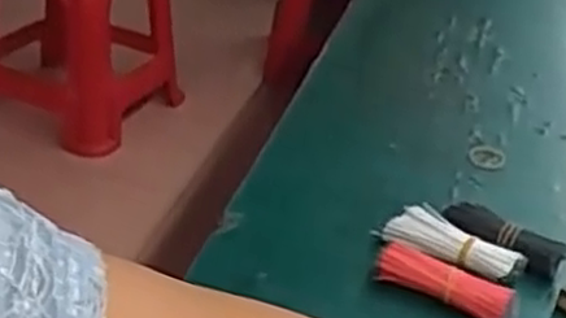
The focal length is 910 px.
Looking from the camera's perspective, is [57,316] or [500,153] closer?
[57,316]

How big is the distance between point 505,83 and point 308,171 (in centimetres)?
25.7

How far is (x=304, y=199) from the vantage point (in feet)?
2.151

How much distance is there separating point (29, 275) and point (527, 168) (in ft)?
1.821

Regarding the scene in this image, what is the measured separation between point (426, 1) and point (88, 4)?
1.106 meters

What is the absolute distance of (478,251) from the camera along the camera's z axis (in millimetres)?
578

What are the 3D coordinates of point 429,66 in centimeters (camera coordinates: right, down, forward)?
(14.0, -8.8, 86.5)

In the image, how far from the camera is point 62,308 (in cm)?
24.8

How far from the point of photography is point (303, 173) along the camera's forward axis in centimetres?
68.3

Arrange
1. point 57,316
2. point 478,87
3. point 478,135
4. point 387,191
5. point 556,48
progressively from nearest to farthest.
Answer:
point 57,316 → point 387,191 → point 478,135 → point 478,87 → point 556,48

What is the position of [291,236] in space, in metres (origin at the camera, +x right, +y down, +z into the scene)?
(0.006, 0.053, 0.624)

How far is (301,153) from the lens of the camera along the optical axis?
710 millimetres

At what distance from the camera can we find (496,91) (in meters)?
0.831

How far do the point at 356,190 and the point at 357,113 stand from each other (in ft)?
0.365

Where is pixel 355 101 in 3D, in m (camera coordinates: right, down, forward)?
(0.062, -0.049, 0.786)

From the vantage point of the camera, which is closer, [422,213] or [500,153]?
[422,213]

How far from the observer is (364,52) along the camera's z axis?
889mm

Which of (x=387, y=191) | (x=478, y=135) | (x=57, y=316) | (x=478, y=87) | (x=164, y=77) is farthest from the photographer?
(x=164, y=77)

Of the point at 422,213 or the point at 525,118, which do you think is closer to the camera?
the point at 422,213

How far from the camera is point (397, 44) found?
0.911 metres

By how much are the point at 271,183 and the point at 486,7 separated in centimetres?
46.8

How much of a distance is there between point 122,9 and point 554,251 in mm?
1837

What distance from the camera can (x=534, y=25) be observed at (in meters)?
0.988
